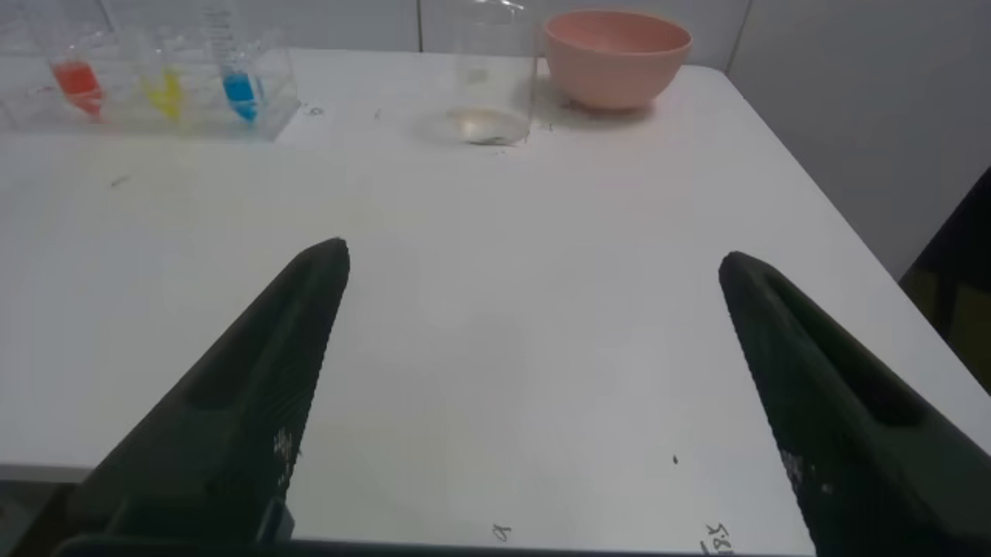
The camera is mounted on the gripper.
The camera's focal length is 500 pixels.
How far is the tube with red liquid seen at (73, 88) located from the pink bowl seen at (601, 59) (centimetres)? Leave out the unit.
48.0
